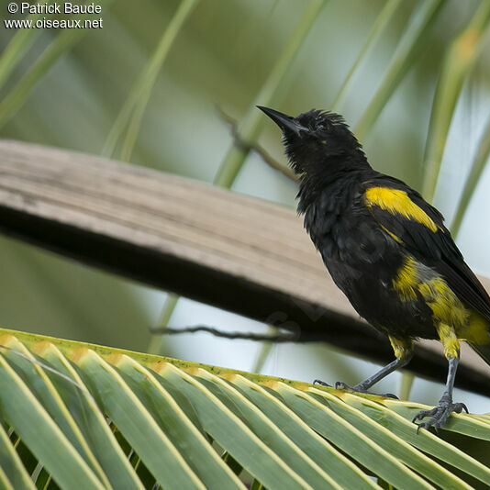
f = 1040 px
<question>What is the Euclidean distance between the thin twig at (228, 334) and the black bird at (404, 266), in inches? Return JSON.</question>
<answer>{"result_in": 3.3}</answer>
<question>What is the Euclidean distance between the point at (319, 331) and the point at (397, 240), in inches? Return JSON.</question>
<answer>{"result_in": 2.1}</answer>
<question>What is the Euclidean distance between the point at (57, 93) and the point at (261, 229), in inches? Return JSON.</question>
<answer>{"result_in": 7.6}</answer>
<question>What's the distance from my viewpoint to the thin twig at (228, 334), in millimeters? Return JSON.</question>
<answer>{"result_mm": 419}</answer>
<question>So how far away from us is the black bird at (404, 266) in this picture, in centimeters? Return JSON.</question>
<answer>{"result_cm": 45.3}</answer>
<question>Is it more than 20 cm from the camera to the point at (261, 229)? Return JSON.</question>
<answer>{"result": true}</answer>
